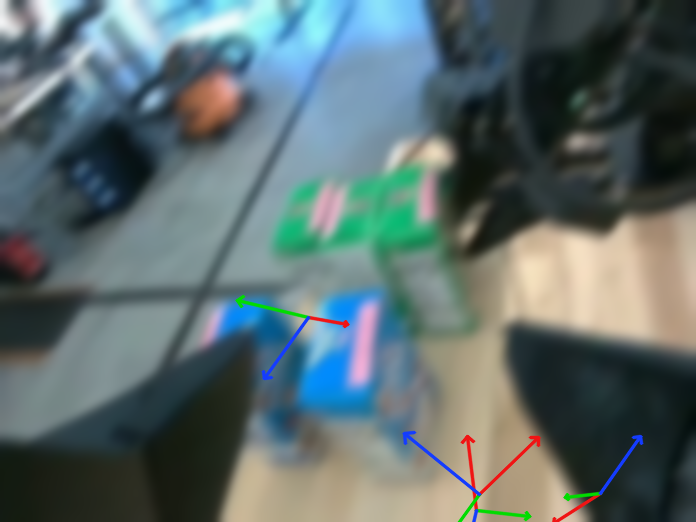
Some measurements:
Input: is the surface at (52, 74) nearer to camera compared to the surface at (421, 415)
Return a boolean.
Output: false
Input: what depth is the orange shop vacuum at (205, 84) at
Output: 3.10 m
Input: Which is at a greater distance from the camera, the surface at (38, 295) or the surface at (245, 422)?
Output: the surface at (38, 295)
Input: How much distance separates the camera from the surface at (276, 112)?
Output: 3.28 m
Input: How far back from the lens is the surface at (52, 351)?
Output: 2.39 m
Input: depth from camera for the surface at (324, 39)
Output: 3.82 m
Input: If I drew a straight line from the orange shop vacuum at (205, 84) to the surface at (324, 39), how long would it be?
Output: 1.21 m
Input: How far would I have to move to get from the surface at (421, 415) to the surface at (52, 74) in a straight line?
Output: 3.49 m
